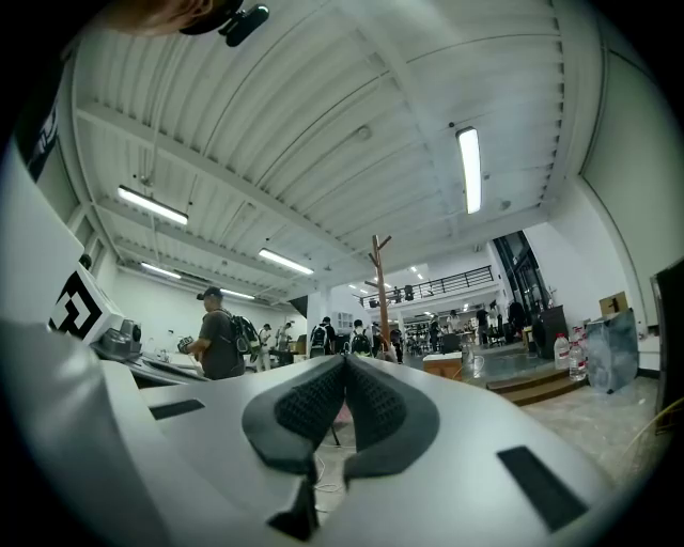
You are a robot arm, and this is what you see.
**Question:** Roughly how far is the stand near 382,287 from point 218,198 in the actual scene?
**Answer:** 2.7 m

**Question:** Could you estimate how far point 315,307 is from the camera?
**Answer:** 5.1 m

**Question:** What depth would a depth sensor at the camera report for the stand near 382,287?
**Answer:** 0.9 m

